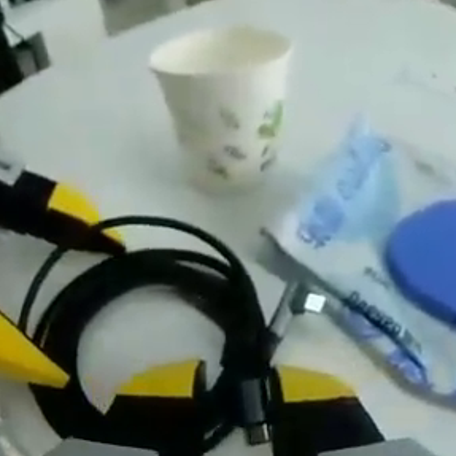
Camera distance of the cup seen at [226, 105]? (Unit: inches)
Around 5.7 in.
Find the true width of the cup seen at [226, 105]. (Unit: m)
About 0.057 m.
